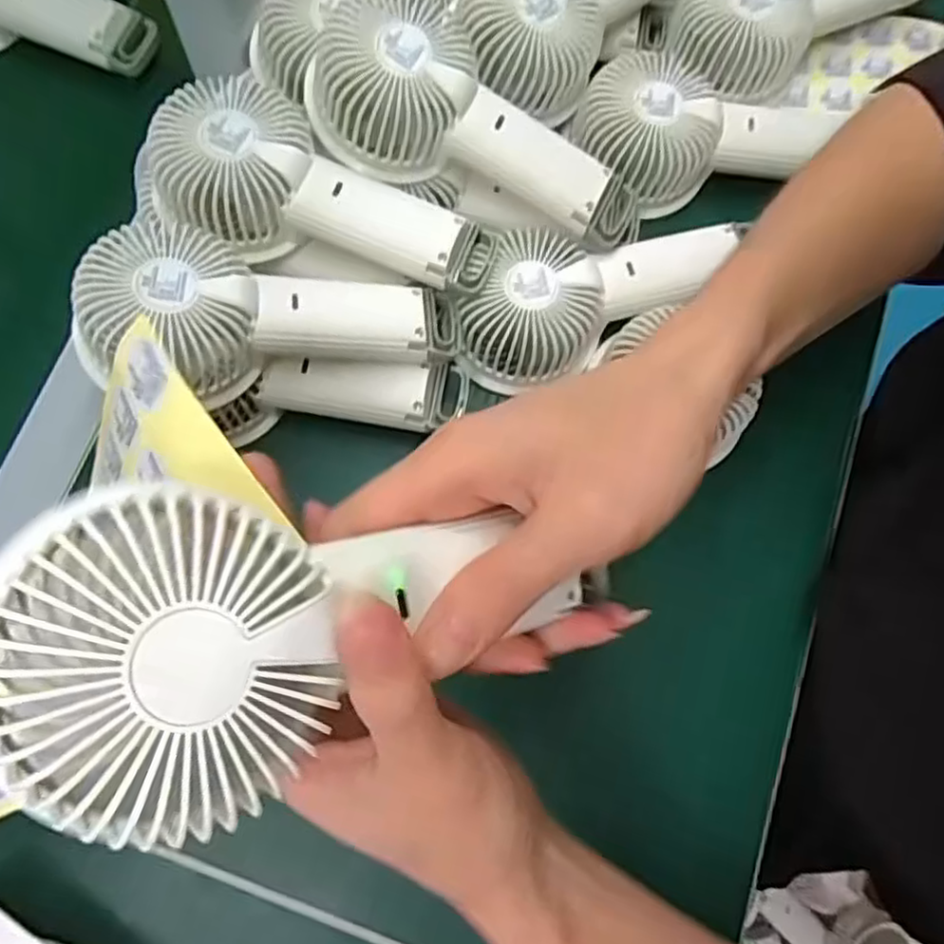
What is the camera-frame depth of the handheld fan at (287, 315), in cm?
33.9
